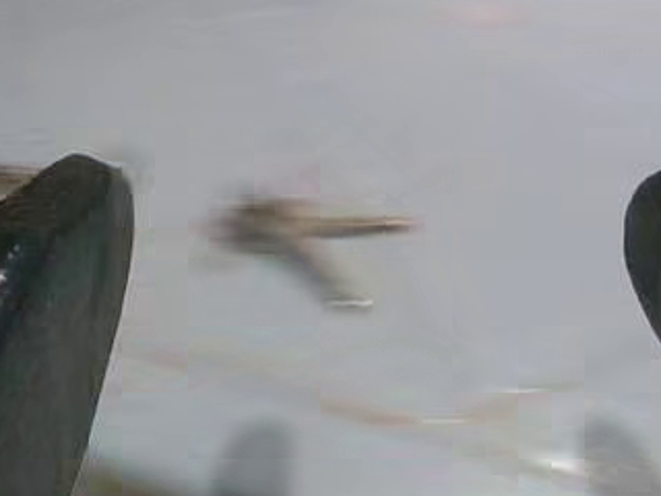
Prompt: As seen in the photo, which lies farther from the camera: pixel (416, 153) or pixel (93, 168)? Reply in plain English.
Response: Pixel (416, 153) is deeper.

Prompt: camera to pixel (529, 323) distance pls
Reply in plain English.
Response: Looks like 0.227 m.

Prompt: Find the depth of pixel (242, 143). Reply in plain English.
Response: 0.331 m or so.

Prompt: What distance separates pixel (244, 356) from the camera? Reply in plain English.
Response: The depth is 0.215 m.

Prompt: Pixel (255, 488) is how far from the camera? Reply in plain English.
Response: Maybe 0.180 m.

